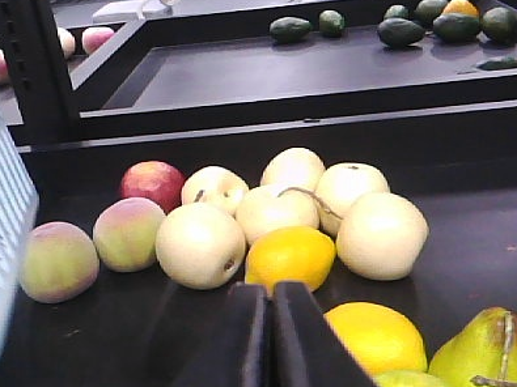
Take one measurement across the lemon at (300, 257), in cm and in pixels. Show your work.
Physical size ≈ 8.0 cm
Endpoints: (246, 261), (334, 256)
Apparent size = √((334 − 246)² + (261 − 256)²) = 88 px
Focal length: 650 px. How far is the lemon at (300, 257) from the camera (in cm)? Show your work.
Distance from the camera = focal length × physical size / apparent size = 650 × 8.0 / 88 = 59.1 cm
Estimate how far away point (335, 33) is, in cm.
148.6
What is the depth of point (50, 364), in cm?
55.1
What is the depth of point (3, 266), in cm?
37.0
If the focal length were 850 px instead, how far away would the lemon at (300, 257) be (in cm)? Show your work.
Distance from the camera = focal length × physical size / apparent size = 850 × 8.0 / 88 = 77.3 cm
